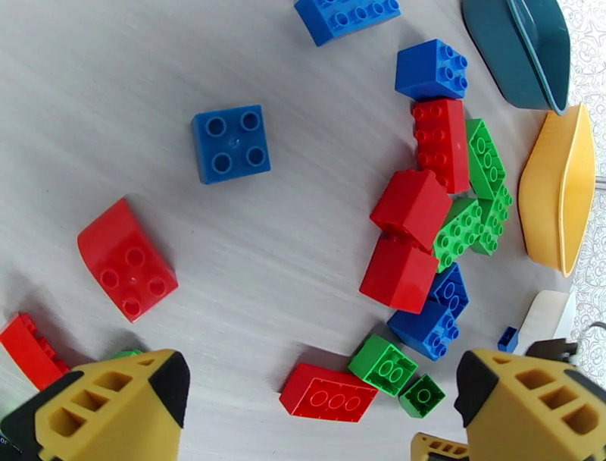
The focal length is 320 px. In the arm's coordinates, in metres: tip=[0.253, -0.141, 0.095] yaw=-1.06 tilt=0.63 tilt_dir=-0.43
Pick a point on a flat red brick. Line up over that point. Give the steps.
Flat red brick: pixel (327, 392)
Where the gripper would land: (229, 298)
Error right in the image ≈ 0.053 m
Error up in the image ≈ -0.070 m
Image right, in the arm's axes = (cos(yaw), sin(yaw)) = (cos(-1.06), sin(-1.06)) = (0.489, -0.872)
Image up, in the arm's axes = (-sin(yaw), cos(yaw)) = (0.872, 0.489)
Move = error right * image right + error up * image up = 0.053 * (0.489, -0.872) + (-0.070) * (0.872, 0.489) = (-0.035, -0.080) m
Target = tip + move = (0.253, -0.141) + (-0.035, -0.080) = (0.218, -0.221) m
Length of the move = sqrt((-0.035)^2 + (-0.080)^2) = 0.087 m
Lined up before moving (within 0.02 m)? 0.087 >= 0.02, so no
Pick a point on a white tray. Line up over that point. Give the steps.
White tray: pixel (545, 318)
Where the gripper would land: (229, 298)
Error right in the image ≈ 0.416 m
Error up in the image ≈ -0.112 m
Image right, in the arm's axes = (cos(yaw), sin(yaw)) = (cos(-1.06), sin(-1.06)) = (0.489, -0.872)
Image up, in the arm's axes = (-sin(yaw), cos(yaw)) = (0.872, 0.489)
Move = error right * image right + error up * image up = 0.416 * (0.489, -0.872) + (-0.112) * (0.872, 0.489) = (0.106, -0.418) m
Target = tip + move = (0.253, -0.141) + (0.106, -0.418) = (0.359, -0.559) m
Length of the move = sqrt(0.106^2 + (-0.418)^2) = 0.431 m
Lined up before moving (within 0.02 m)? 0.431 >= 0.02, so no
